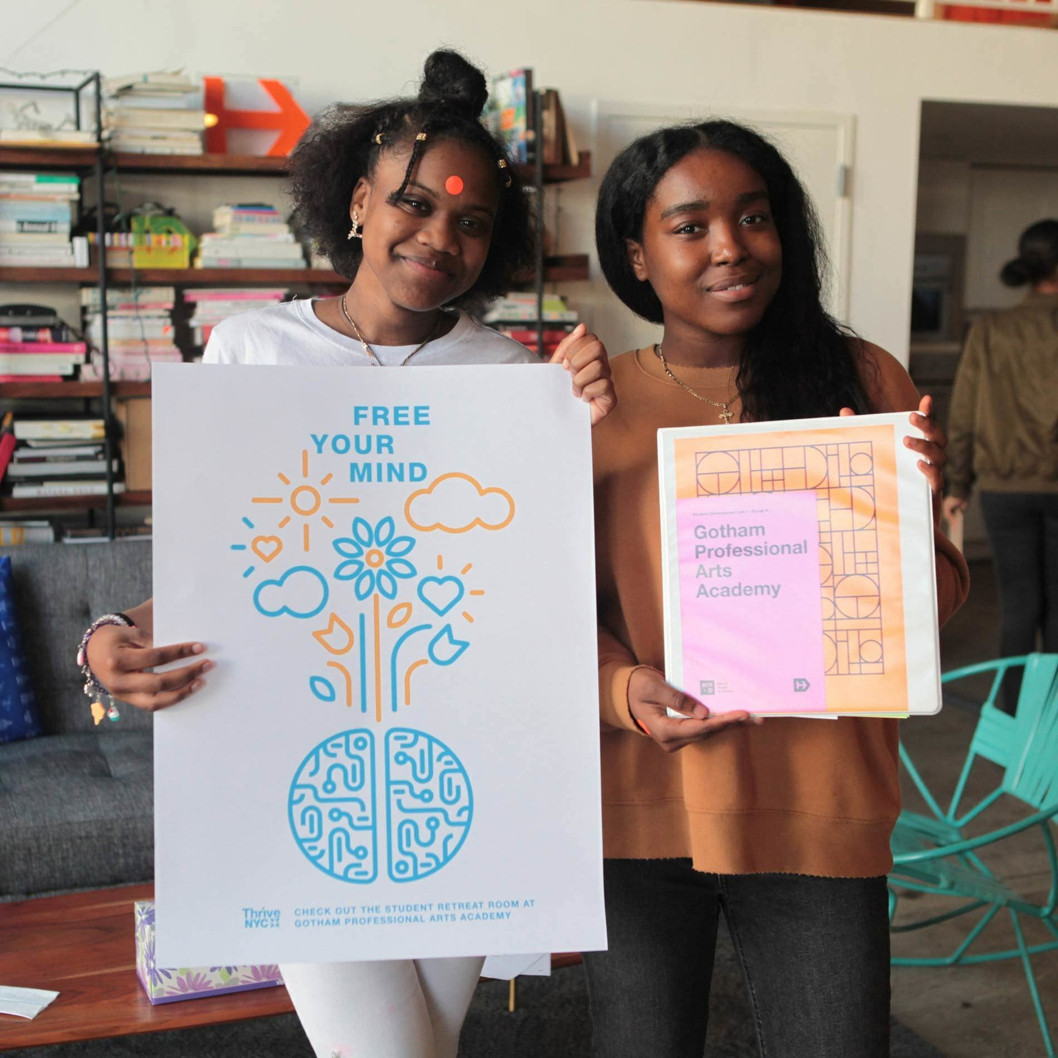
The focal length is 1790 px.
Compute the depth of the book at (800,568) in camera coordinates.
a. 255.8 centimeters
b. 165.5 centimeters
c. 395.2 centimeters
b. 165.5 centimeters
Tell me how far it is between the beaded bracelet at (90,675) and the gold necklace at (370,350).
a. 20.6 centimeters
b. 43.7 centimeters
b. 43.7 centimeters
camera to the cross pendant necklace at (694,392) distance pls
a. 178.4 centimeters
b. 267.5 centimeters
a. 178.4 centimeters
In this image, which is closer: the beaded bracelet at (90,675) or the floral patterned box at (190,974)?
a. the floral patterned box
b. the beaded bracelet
b. the beaded bracelet
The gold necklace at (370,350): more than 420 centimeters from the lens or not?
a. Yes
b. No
b. No
